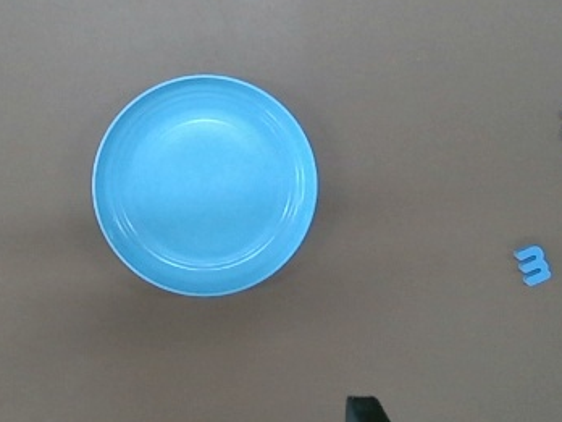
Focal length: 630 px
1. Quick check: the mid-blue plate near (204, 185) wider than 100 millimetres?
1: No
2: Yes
2
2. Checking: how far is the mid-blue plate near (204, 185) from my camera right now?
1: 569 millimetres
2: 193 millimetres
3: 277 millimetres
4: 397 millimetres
1
